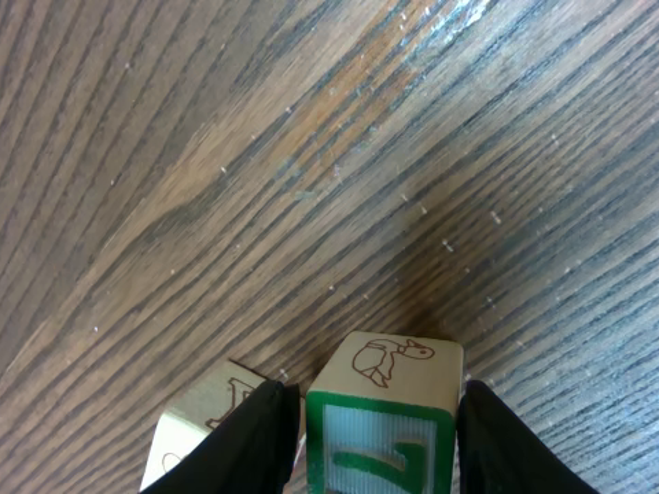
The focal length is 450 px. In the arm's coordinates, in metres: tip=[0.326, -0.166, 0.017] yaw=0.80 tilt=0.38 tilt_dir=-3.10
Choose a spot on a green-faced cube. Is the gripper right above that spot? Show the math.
Green-faced cube: pixel (386, 386)
Spot straight below the gripper: (358, 405)
Offset right in the picture ≈ 0.006 m
Offset up in the picture ≈ 0.006 m
Picture right, in the arm's axes = (cos(yaw), sin(yaw)) = (cos(0.80), sin(0.80)) = (0.697, 0.717)
Picture up, in the arm's axes = (-sin(yaw), cos(yaw)) = (-0.717, 0.697)
Move = offset right × picture right + offset up × picture up = 0.006 × (0.697, 0.717) + 0.006 × (-0.717, 0.697) = (0.000, 0.008) m
New position = tip + move = (0.326, -0.166) + (0.000, 0.008) = (0.326, -0.158) m
Distance to move = √(0.000² + 0.008²) = 0.008 m
Lined up (within 0.02 m)? 0.008 < 0.02, so yes
